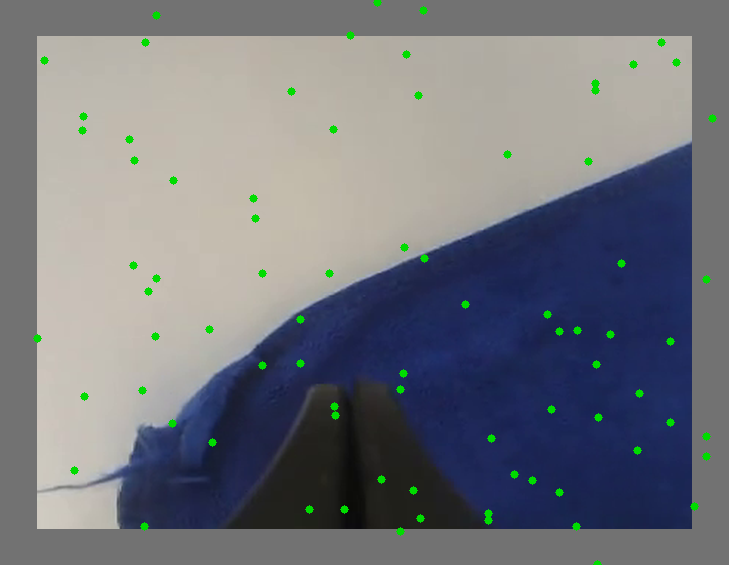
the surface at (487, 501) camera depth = 209 mm.
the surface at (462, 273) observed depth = 216 mm.
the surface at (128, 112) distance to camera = 208 mm.
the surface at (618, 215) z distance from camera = 225 mm.
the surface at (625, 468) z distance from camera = 218 mm.
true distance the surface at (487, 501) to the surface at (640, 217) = 96 mm.
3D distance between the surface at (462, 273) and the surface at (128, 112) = 109 mm.
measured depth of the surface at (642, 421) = 220 mm.
